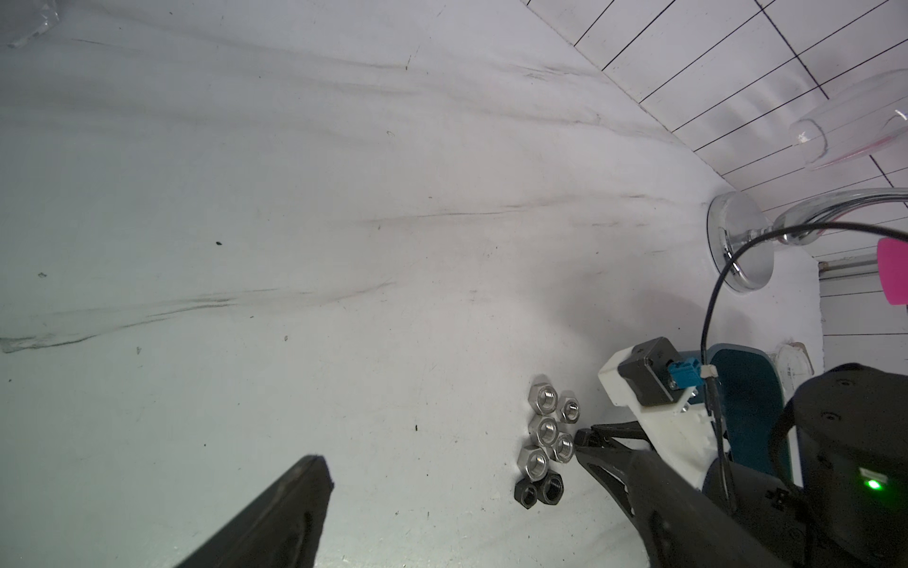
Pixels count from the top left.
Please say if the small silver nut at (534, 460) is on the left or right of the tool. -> Confirmed: right.
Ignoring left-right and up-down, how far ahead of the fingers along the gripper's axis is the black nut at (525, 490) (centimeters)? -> 10.4 centimeters or so.
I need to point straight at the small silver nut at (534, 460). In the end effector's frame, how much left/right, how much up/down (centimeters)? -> It's 6.3 centimeters to the right and 17.0 centimeters down in the gripper's frame.
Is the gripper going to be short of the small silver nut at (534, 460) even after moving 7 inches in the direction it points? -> no
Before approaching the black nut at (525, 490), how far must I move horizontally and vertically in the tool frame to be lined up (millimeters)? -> To center the black nut at (525, 490) on the tool axis, the gripper moves 52 millimeters to the right and 178 millimeters down.
